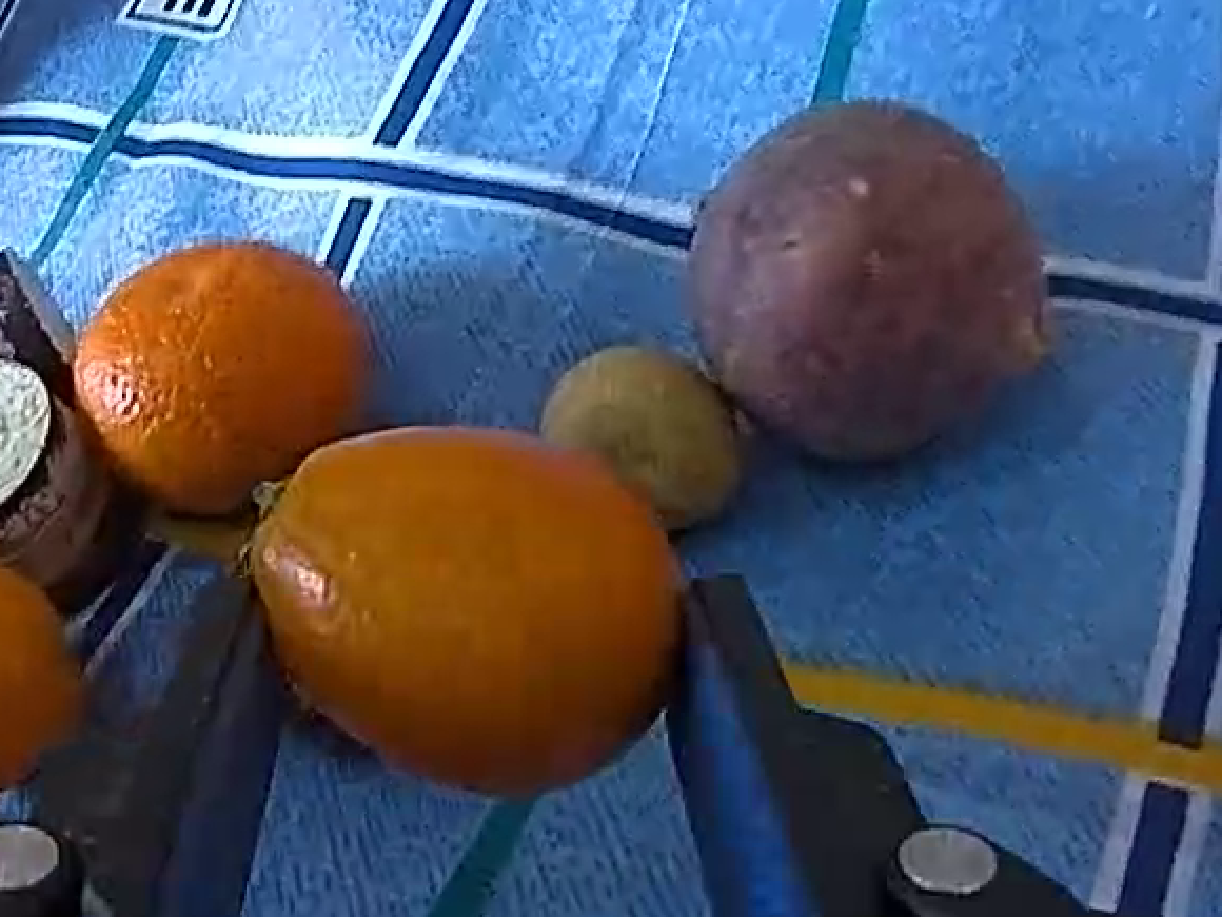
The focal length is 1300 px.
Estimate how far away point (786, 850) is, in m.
0.077
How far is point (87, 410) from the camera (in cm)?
19.4
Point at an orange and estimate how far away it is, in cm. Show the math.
Location: (470, 606)
Edges: (260, 524), (669, 680)
Apparent span = sqrt((669 - 260)^2 + (680 - 524)^2) = 438 px
Actual span: about 3.8 cm
Depth = focal length * actual span / apparent span = 1300 * 3.8 / 438 = 11.3 cm
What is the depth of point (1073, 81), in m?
0.208
